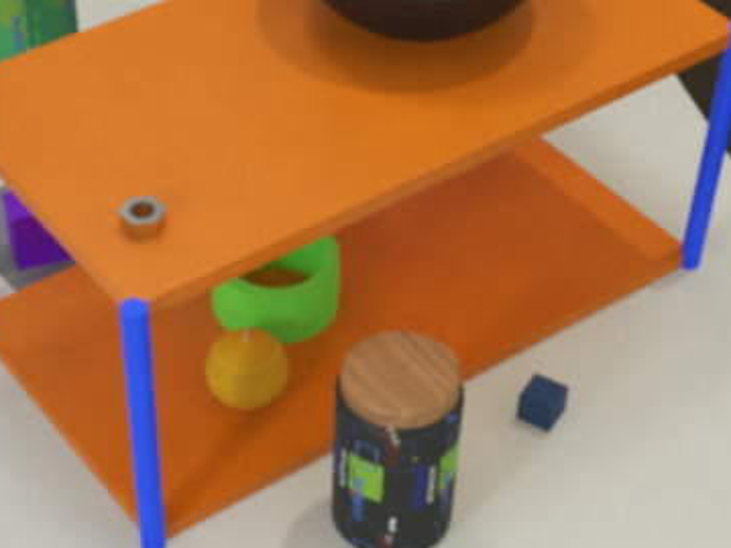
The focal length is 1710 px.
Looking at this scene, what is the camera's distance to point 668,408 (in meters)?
1.284

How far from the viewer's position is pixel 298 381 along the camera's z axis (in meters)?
1.271

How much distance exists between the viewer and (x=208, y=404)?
1.251 m

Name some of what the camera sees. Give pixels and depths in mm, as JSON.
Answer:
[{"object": "nut", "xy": [143, 218], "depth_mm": 1056}, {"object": "cube", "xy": [542, 402], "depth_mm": 1246}, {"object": "jar", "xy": [396, 443], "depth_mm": 1083}]

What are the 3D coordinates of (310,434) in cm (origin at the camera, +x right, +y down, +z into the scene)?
(-4.0, 11.6, 123.2)

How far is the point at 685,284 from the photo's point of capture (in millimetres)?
1387

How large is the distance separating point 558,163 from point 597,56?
0.847 ft

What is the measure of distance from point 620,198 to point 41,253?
1.576ft

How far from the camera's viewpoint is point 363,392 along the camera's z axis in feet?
3.553

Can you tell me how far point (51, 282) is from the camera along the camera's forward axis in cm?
134.4

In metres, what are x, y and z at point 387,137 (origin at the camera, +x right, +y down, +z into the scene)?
(0.015, -0.091, 1.147)

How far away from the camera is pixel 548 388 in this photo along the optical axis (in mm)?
1257

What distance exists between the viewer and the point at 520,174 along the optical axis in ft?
4.801
